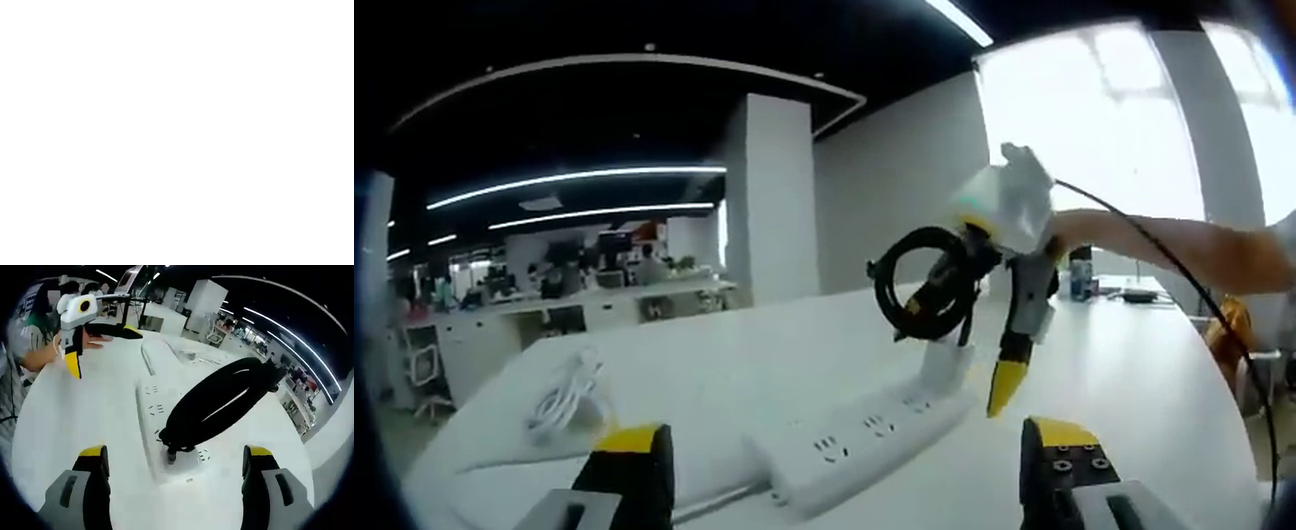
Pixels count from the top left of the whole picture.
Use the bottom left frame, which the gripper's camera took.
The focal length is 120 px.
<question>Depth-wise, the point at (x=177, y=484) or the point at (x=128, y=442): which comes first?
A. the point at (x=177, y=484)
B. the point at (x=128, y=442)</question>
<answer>A. the point at (x=177, y=484)</answer>
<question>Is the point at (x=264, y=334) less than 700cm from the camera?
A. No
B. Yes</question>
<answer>B. Yes</answer>
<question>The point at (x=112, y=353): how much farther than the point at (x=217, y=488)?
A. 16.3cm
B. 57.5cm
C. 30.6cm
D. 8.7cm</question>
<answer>A. 16.3cm</answer>
